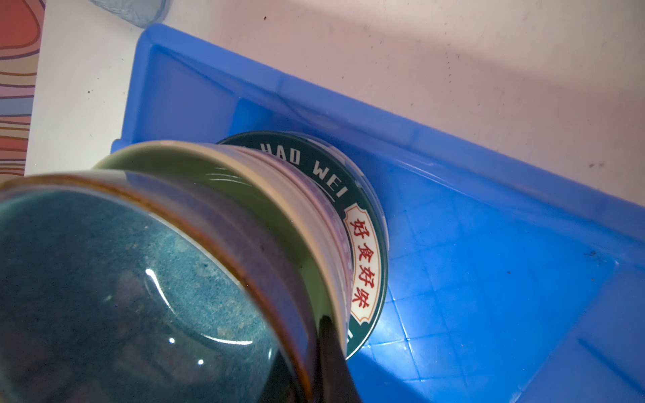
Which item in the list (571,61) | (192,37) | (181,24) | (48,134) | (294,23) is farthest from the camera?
(48,134)

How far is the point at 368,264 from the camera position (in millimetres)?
172

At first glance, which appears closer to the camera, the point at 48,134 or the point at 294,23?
the point at 294,23

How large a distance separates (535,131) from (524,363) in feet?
0.56

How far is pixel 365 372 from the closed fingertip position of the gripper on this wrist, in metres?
0.18

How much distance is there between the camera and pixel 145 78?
0.15m

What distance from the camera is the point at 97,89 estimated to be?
0.975 ft

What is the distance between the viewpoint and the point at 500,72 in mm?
169

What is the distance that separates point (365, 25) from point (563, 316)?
266mm

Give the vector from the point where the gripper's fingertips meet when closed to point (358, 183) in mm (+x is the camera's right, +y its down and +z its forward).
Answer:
(36, -61, 66)

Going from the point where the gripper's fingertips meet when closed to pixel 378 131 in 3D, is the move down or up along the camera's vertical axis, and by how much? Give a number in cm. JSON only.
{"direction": "up", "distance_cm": 8.2}

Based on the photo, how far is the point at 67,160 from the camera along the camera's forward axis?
0.33 meters

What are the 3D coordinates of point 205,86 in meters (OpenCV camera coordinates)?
(-0.087, -0.090, 0.189)

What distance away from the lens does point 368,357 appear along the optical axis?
22.1 cm

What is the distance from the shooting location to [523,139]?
169 mm

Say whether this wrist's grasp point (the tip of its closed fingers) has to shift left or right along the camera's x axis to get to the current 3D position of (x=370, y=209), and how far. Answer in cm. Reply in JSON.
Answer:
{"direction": "right", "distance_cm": 4.4}

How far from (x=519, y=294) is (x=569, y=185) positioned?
13.0 cm

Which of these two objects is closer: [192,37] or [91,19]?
[192,37]

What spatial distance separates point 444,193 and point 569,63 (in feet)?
0.37

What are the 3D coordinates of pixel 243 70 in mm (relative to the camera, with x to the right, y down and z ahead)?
(-37, -69, 127)

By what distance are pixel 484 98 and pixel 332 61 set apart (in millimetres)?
126

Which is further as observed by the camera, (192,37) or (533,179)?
(192,37)

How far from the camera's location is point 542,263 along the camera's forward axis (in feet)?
0.56

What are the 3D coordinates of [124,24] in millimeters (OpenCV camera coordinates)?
(-223, -200, 272)

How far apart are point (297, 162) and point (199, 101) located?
0.10 metres

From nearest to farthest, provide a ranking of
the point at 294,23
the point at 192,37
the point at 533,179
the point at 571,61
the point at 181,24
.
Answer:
the point at 533,179 < the point at 192,37 < the point at 571,61 < the point at 294,23 < the point at 181,24

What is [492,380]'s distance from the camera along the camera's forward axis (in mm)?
190
